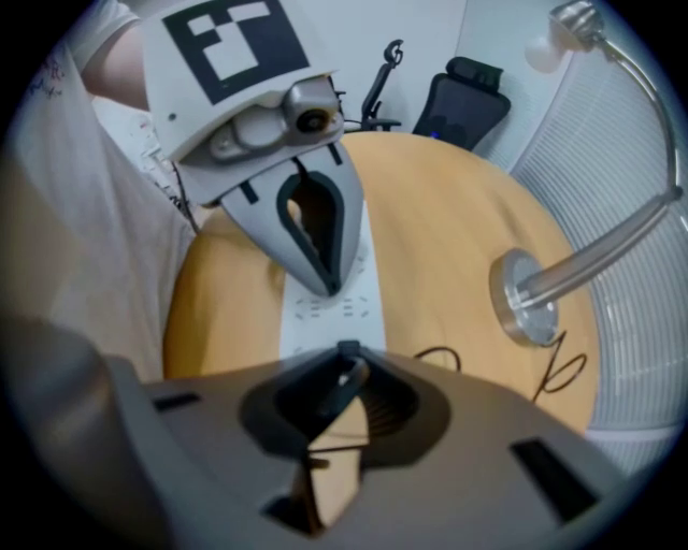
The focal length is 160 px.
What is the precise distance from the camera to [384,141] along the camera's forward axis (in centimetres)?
36.9

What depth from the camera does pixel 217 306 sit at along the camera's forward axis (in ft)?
0.544

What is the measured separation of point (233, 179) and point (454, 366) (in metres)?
0.248

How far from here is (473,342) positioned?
15.6 centimetres

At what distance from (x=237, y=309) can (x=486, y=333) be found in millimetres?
309

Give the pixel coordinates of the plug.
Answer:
[342, 378]

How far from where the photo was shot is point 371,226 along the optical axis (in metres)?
0.223

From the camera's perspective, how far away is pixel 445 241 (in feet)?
0.723

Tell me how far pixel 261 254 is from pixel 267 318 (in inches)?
3.39

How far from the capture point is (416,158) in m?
0.334

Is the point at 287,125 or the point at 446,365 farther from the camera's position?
the point at 446,365

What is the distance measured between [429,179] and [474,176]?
0.176 meters

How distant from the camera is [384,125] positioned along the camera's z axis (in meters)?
0.789

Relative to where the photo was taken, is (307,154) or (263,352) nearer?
(307,154)

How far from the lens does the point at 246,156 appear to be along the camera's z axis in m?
0.066

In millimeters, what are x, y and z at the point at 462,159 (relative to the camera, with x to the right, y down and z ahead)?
(347, -336, 368)

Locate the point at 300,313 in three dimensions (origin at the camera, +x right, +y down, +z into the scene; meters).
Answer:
(-0.045, 0.041, 0.147)

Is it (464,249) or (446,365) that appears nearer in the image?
(446,365)

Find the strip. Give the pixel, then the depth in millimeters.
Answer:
(321, 314), 147 millimeters
